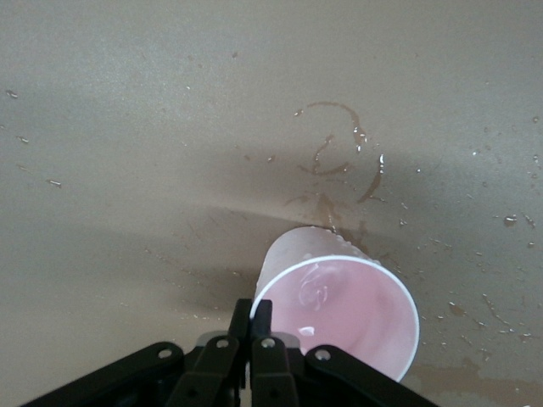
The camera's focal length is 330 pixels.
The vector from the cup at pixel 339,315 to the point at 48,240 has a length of 20 centimeters.
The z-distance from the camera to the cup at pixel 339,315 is 21 centimeters.
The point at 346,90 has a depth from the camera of 20 centimeters.
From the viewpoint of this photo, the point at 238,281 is 22 centimeters away.
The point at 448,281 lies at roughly 23 centimeters from the camera.
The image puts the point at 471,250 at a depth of 22 centimeters.
